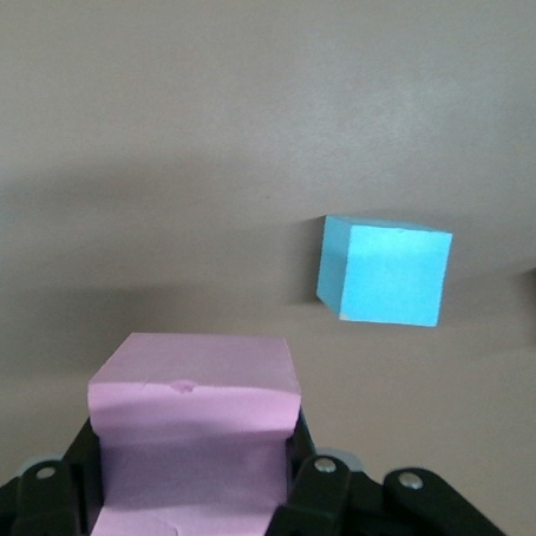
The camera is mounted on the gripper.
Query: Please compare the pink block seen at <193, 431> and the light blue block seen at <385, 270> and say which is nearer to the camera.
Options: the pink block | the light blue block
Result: the pink block
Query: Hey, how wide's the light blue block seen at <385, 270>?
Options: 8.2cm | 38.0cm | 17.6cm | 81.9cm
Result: 8.2cm
